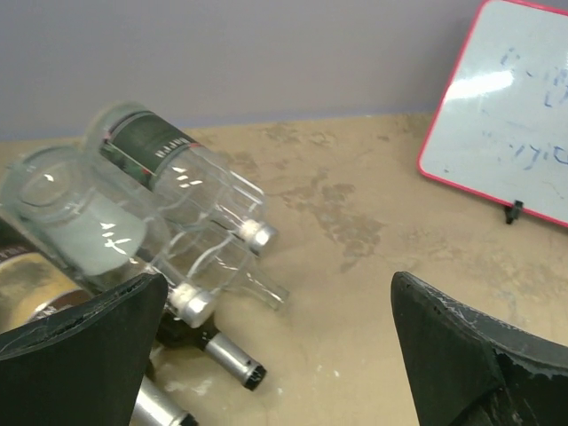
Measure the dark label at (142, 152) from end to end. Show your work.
True size ≈ 6.9 cm
Opposite edges: (128, 173), (165, 121)
Size in the image = √((165 - 128)² + (173 - 121)²) = 64 px
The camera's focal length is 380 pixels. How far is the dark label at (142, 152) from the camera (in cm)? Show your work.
Distance from the camera = focal length × true size / size in the image = 380 × 6.9 / 64 = 41.0 cm
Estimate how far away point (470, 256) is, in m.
0.59
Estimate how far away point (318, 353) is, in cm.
47.3
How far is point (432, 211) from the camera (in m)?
0.64
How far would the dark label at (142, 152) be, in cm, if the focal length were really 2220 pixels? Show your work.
Distance from the camera = focal length × true size / size in the image = 2220 × 6.9 / 64 = 239.3 cm
